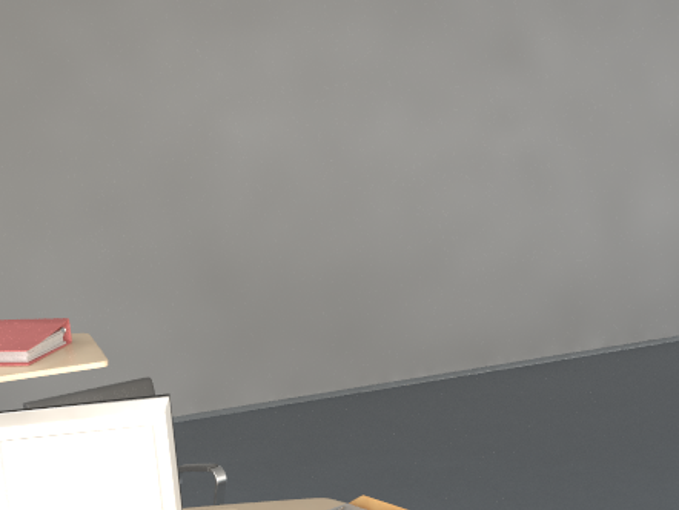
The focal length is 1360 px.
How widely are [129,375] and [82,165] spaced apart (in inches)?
50.8

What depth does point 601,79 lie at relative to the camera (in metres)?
9.01

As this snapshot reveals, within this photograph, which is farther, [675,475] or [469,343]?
[469,343]

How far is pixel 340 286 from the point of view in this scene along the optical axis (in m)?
8.65

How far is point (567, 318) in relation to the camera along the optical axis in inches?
361

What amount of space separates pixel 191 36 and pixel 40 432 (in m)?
4.70

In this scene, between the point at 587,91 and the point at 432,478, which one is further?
the point at 587,91

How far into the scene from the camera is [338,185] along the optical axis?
857 centimetres

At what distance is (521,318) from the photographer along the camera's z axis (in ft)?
29.8

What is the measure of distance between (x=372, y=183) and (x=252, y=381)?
145 cm

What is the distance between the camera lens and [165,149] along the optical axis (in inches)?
324

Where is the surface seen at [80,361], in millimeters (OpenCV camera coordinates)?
(-680, 284, 3645)

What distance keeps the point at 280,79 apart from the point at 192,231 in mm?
1060

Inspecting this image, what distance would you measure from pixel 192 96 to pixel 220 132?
0.27 m

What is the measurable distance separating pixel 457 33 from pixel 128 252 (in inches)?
97.2

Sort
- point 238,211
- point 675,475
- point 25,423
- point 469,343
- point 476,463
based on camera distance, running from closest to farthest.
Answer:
point 25,423 < point 675,475 < point 476,463 < point 238,211 < point 469,343

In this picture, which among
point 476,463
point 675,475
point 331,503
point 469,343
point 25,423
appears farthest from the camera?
point 469,343

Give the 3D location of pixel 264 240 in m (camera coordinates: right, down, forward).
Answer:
(-0.45, -0.09, 8.47)

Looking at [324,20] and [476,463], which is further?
[324,20]

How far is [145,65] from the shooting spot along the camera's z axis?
8.12 metres

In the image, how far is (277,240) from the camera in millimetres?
8491

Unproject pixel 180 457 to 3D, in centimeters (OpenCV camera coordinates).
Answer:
(-89, 114, 771)

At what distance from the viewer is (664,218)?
9301 millimetres
